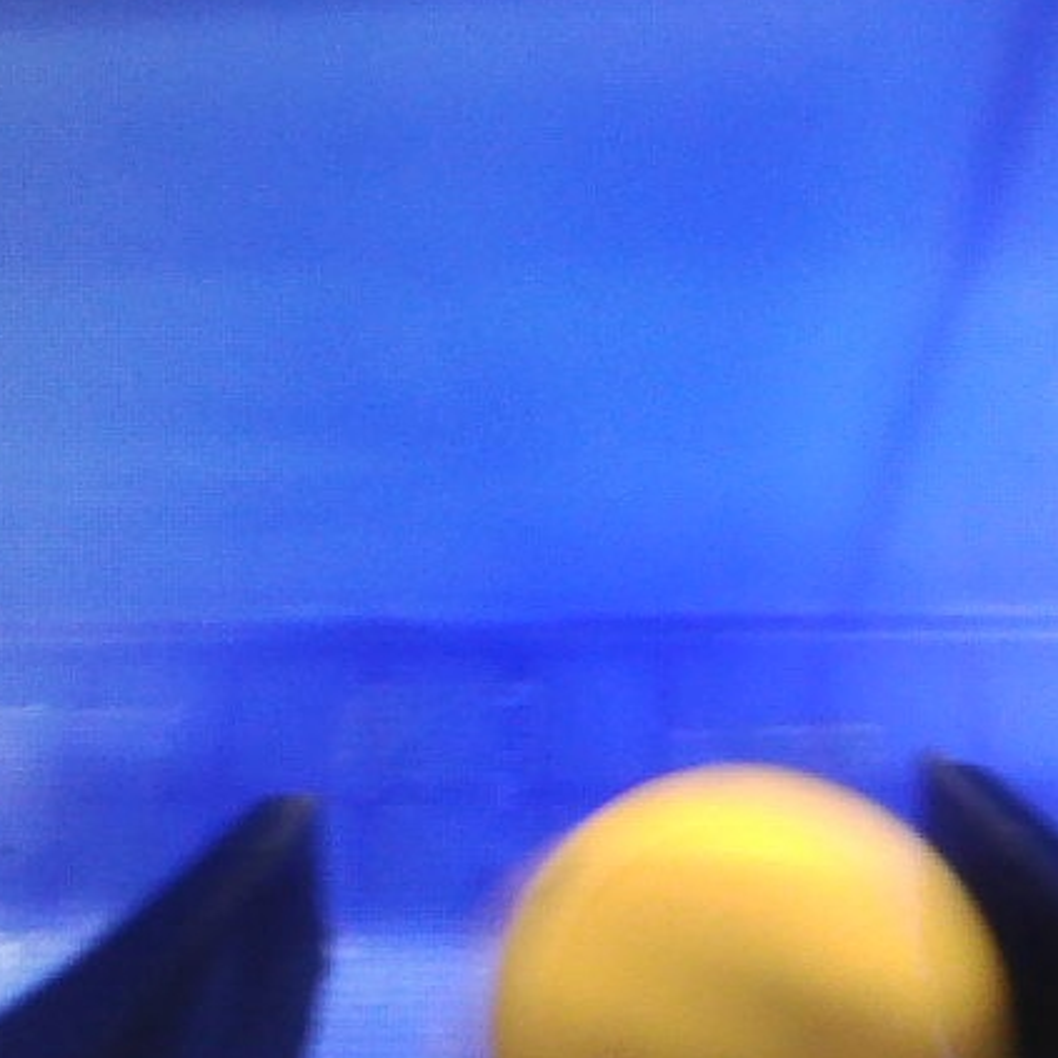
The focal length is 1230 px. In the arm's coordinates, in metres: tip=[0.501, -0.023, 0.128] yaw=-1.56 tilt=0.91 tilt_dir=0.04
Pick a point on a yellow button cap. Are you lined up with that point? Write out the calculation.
Yellow button cap: pixel (741, 966)
Where the gripper would land if it went straight down: (626, 875)
Gap right in the picture ≈ 0.009 m
Gap up in the picture ≈ -0.013 m
Picture right, in the arm's axes = (cos(yaw), sin(yaw)) = (cos(-1.56), sin(-1.56)) = (0.011, -1.000)
Picture up, in the arm's axes = (-sin(yaw), cos(yaw)) = (1.000, 0.011)
Move = gap right × picture right + gap up × picture up = 0.009 × (0.011, -1.000) + (-0.013) × (1.000, 0.011) = (-0.013, -0.009) m
New position = tip + move = (0.501, -0.023) + (-0.013, -0.009) = (0.488, -0.032) m
Distance to move = √((-0.013)² + (-0.009)²) = 0.016 m
Lined up (within 0.02 m)? 0.016 < 0.02, so yes
